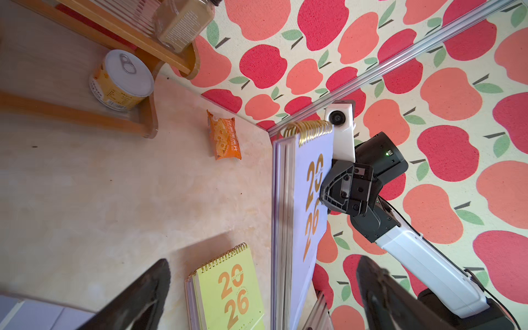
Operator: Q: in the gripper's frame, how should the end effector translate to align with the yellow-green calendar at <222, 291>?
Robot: left by 6.6 centimetres, then down by 24.8 centimetres
